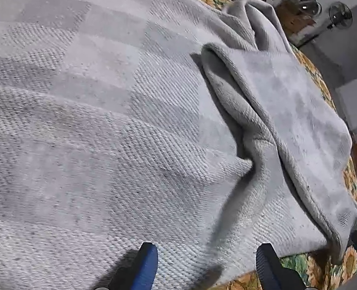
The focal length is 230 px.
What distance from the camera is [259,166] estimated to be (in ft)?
0.62

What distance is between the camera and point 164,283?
121 mm

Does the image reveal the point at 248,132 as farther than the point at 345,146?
No

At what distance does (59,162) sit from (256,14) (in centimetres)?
38.0

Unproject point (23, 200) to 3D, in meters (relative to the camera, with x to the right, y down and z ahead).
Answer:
(-0.083, 0.024, 0.101)

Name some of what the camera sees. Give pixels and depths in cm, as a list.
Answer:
- grey knitted garment (66, 126): 12.9 cm
- fan (340, 16): 212.1 cm

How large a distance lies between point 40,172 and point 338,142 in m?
0.43

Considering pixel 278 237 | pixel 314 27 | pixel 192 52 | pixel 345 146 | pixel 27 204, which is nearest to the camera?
pixel 27 204

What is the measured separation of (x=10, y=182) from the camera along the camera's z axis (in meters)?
0.10

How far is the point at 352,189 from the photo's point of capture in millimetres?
404

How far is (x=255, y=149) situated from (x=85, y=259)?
0.527 ft

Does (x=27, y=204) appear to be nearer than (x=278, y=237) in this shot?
Yes

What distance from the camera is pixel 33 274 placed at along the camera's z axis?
8.8cm

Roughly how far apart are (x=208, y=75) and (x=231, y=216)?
13.6cm

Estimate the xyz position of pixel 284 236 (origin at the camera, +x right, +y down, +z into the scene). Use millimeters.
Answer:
(98, 82, 186)

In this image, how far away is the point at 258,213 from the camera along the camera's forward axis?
0.561ft

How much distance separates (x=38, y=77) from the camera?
0.431ft

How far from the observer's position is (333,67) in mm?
3008
